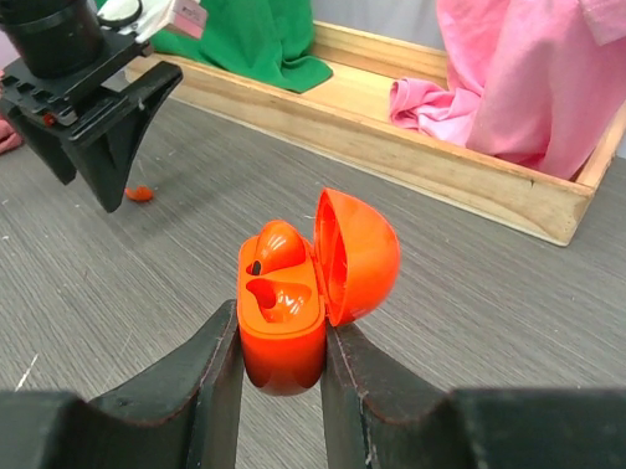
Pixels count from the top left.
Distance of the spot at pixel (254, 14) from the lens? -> 62.3 centimeters.
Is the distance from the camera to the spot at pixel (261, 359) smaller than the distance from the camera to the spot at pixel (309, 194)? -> Yes.
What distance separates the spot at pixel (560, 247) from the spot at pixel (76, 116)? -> 39.1 centimeters.
